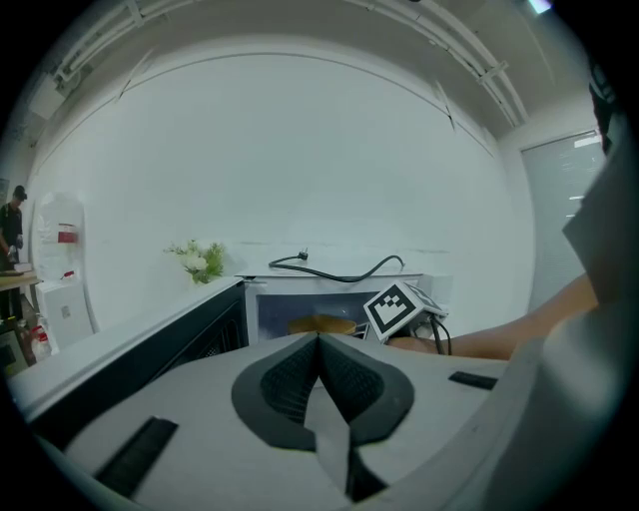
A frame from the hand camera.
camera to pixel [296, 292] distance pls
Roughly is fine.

It's 24 centimeters away.

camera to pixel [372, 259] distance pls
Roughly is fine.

It's 62 centimeters away.

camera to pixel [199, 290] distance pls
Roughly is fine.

It's 13 centimeters away.

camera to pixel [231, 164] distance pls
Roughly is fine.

It's 49 centimeters away.

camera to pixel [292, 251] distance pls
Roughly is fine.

It's 56 centimeters away.

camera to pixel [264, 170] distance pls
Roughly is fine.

It's 52 centimeters away.

